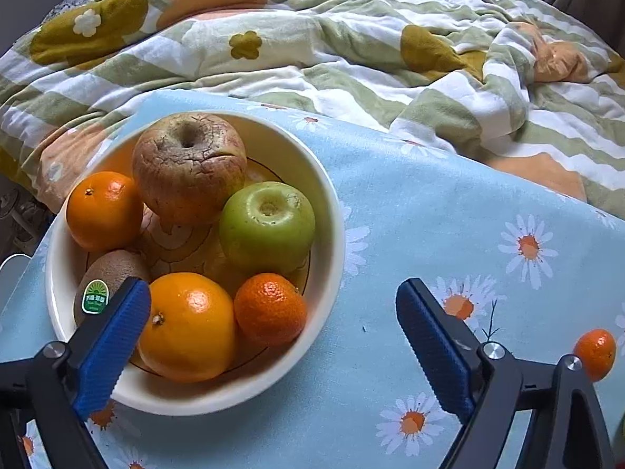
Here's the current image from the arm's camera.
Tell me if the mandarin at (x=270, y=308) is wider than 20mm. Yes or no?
yes
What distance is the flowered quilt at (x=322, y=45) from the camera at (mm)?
Maybe 556mm.
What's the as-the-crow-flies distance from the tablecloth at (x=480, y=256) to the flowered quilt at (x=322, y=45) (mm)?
~497mm
